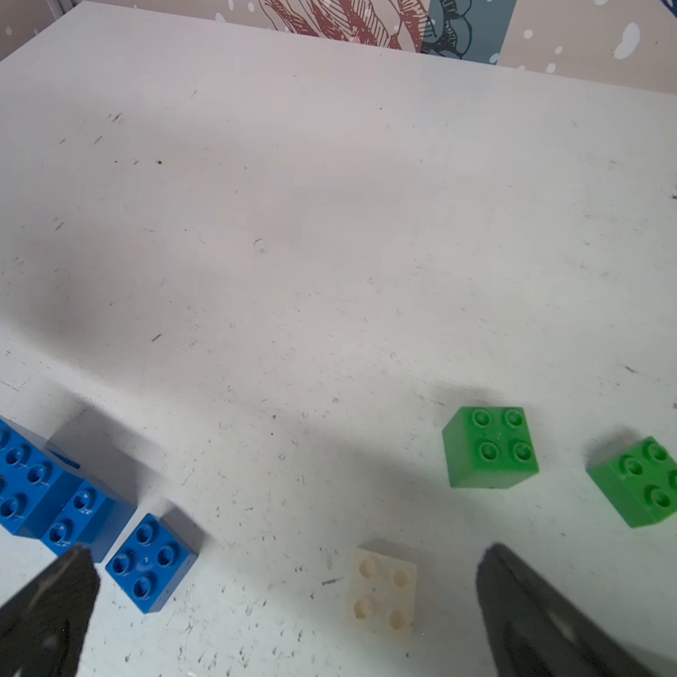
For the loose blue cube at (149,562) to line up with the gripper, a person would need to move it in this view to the right.
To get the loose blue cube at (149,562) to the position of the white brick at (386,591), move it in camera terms 118 mm right, 5 mm down and 14 mm back.
